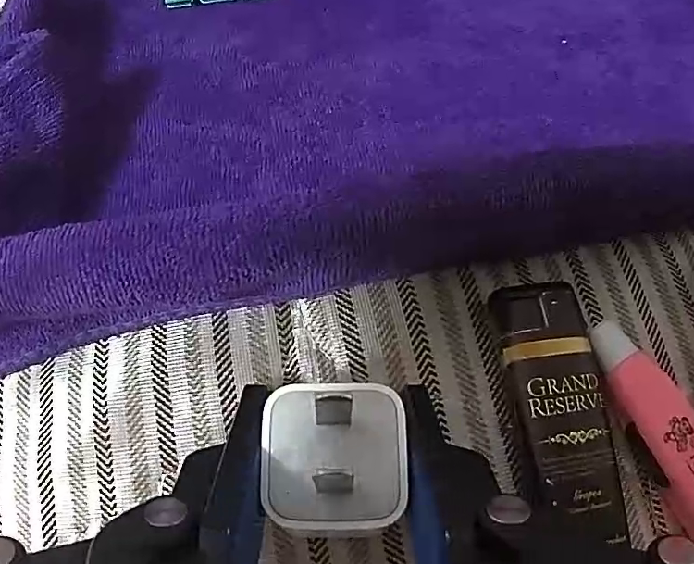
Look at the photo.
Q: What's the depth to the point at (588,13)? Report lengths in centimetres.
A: It's 19.6 centimetres away.
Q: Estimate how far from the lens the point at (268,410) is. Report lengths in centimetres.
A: The camera is 9.8 centimetres from the point at (268,410).
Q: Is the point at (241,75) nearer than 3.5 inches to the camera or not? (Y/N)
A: N
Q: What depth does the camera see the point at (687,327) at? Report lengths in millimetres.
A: The point at (687,327) sits about 137 millimetres away.
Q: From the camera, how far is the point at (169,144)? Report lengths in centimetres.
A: I'd estimate 15.9 centimetres.
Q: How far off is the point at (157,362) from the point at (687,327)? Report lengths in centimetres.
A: Looks like 14.1 centimetres.
